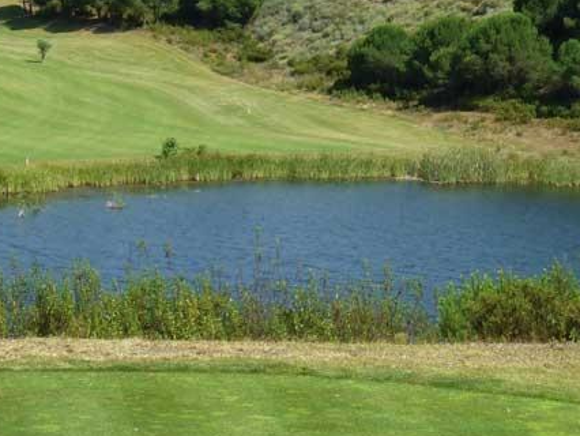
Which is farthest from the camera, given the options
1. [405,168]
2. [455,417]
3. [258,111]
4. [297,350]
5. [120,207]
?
[258,111]

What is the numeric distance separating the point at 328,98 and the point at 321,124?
22.9 feet

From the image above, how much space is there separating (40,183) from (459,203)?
13.6m

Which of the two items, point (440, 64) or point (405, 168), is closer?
point (405, 168)

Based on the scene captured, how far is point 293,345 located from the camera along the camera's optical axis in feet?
61.7

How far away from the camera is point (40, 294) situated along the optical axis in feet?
75.8

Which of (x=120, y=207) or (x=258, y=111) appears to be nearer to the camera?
(x=120, y=207)

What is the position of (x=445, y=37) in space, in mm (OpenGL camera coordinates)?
(7193, 8339, -70592)

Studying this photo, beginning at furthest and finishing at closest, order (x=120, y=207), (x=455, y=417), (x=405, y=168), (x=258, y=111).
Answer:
(x=258, y=111), (x=405, y=168), (x=120, y=207), (x=455, y=417)

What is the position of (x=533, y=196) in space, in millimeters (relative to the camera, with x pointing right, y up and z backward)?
(8189, 715, -51730)

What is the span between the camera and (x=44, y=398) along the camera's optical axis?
46.6ft

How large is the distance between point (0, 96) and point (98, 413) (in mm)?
51347

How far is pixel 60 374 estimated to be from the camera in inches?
624

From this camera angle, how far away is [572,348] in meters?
18.5

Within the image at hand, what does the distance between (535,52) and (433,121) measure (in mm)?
5426

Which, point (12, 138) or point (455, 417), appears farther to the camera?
point (12, 138)

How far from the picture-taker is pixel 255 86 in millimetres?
75366

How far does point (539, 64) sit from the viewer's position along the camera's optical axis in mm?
66762

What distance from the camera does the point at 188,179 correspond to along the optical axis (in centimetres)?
5267

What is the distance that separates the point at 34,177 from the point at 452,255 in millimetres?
17201

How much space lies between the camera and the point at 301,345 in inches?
745

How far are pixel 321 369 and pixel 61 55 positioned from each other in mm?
63918

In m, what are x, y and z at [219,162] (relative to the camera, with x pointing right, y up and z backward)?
(-2.48, 1.95, -53.71)
